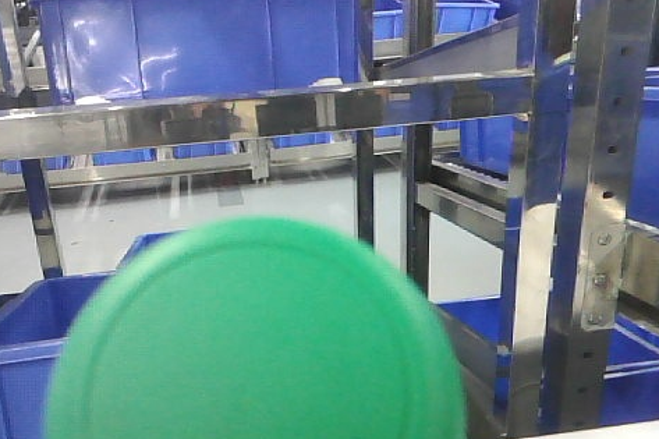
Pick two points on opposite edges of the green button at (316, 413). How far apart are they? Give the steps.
True size ≈ 4.4 cm
Opposite edges: (46, 413), (464, 413)
Size in the image = 464 - 46 = 418 px
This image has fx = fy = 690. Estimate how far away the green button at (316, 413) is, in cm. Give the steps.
Distance from the camera = focal length * true size / size in the image = 690 * 4.4 / 418 = 7.3 cm
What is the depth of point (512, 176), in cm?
70.1
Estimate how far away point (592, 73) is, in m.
0.69
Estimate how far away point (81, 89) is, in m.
0.98
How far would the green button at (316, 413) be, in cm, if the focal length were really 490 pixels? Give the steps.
Distance from the camera = focal length * true size / size in the image = 490 * 4.4 / 418 = 5.2 cm
